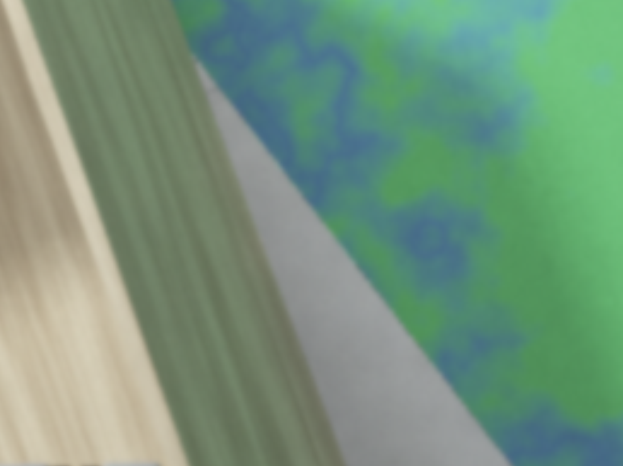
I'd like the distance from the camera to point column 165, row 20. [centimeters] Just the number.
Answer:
25.0
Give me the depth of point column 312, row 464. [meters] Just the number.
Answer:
0.223
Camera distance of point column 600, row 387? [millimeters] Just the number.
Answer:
234
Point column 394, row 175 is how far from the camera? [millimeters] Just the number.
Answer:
248
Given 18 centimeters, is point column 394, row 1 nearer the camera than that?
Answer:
No.
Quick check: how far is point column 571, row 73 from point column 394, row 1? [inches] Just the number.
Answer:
1.5
